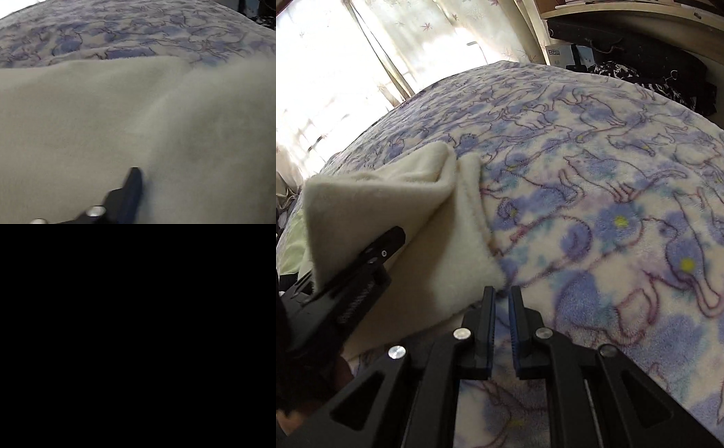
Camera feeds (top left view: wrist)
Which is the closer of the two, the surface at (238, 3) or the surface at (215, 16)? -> the surface at (215, 16)
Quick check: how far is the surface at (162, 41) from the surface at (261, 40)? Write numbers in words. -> nine inches
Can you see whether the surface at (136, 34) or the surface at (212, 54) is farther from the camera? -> the surface at (136, 34)
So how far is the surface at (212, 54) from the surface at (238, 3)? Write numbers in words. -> thirty-three inches
